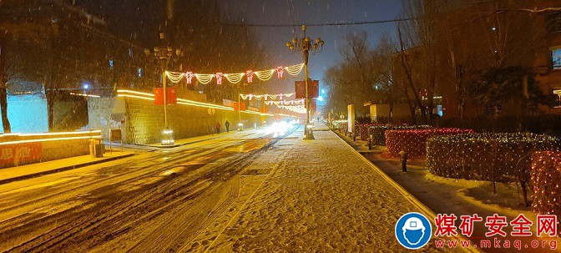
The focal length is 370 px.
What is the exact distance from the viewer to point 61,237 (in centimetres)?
565

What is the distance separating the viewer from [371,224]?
5.73 metres

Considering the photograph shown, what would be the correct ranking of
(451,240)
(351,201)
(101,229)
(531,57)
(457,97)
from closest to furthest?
(451,240)
(101,229)
(351,201)
(457,97)
(531,57)

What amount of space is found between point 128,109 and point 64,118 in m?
11.5

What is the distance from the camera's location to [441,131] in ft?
47.7

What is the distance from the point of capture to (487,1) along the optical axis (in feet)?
25.4

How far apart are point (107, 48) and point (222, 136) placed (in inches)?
711

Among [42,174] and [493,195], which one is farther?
[42,174]

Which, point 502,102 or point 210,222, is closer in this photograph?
point 210,222

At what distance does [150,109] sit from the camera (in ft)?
98.2

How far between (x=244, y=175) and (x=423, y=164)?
634 centimetres

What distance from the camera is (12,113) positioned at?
30734mm

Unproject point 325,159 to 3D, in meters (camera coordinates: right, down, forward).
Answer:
(1.89, 1.38, 15.48)

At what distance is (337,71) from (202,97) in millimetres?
23132

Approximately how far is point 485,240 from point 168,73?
26.2 metres

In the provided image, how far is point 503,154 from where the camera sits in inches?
332

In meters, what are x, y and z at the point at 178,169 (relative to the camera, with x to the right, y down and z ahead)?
(-3.79, 1.61, 13.58)

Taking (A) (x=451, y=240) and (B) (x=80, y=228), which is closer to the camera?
(A) (x=451, y=240)

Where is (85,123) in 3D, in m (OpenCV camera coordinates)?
(-18.29, -0.24, 34.38)

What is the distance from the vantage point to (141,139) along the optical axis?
28.1 meters

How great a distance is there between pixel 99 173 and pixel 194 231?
31.7 ft

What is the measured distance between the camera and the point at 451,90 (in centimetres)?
3362

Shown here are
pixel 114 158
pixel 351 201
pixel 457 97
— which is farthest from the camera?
pixel 457 97
